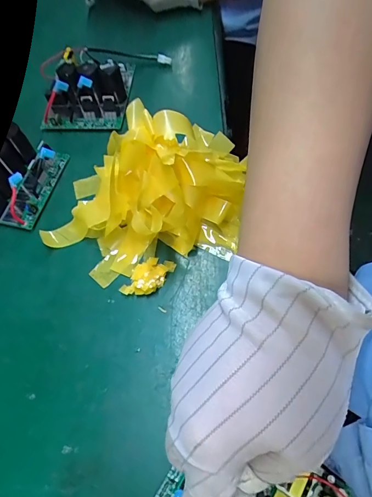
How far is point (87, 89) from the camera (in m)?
0.49
